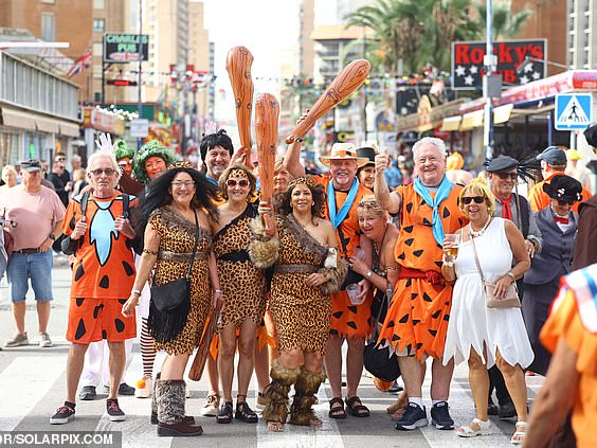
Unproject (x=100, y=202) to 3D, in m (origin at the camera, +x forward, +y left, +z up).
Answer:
(7.71, 1.44, 0.15)

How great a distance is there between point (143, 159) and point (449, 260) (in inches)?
111

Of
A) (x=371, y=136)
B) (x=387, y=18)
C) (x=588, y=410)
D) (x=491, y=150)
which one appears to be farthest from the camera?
(x=371, y=136)

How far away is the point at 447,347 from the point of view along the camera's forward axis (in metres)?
7.33

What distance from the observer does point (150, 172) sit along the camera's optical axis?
8.69 m

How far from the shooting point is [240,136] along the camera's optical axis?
8.21 metres

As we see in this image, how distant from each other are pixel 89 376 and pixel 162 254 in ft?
6.20

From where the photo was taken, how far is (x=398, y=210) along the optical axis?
7.70 m

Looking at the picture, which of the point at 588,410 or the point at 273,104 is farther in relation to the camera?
the point at 273,104

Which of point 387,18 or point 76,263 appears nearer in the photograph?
point 76,263

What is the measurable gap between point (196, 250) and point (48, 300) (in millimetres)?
4204

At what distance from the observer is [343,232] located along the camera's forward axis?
7.98 m

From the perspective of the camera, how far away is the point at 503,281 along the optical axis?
7.10 meters

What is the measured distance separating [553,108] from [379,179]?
17033 mm

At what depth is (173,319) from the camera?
23.5 feet

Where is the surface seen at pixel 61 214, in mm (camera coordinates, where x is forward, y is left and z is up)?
(11046, 2456, 99)

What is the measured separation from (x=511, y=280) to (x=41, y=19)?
76662 millimetres

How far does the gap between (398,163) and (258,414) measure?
2335 centimetres

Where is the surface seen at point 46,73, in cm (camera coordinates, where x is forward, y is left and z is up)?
(3649, 866, 515)

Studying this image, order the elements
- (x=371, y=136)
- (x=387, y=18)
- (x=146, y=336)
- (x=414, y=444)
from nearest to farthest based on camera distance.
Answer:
(x=414, y=444) → (x=146, y=336) → (x=387, y=18) → (x=371, y=136)

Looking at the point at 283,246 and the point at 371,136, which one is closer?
the point at 283,246

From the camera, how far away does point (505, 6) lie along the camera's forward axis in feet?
152

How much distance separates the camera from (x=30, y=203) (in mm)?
10907
